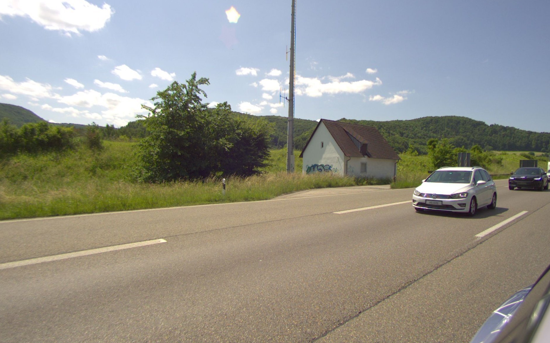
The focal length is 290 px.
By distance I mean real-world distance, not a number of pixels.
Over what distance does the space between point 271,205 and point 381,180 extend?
2419 centimetres

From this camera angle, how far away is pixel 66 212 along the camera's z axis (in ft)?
31.5

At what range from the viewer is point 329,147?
3318 cm

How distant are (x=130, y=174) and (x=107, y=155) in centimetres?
638

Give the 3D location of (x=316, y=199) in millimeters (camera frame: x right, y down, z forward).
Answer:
(2003, 1291, 14221)

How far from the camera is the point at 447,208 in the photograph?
933 centimetres

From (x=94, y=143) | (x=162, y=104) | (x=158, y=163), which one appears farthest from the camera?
(x=94, y=143)

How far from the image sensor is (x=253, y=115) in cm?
2797

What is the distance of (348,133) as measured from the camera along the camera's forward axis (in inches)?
1354

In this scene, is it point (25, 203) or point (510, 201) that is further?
point (510, 201)

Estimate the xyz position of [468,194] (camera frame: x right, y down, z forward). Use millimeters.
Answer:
(5971, 687, 9193)

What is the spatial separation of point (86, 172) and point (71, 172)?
101 cm

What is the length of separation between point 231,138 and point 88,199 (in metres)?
13.1

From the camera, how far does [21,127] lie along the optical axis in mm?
22168

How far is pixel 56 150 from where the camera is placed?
22817 millimetres

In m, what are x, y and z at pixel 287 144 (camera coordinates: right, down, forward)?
(1.27, -2.58, 29.29)

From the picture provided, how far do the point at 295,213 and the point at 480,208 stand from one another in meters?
6.79

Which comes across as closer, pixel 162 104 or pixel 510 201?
pixel 510 201

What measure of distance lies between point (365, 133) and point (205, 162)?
2281 centimetres

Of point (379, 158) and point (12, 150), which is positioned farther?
point (379, 158)

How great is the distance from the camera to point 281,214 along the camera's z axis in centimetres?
920

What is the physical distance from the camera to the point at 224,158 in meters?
22.8

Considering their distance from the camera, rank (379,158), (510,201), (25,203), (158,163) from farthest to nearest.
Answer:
(379,158), (158,163), (510,201), (25,203)
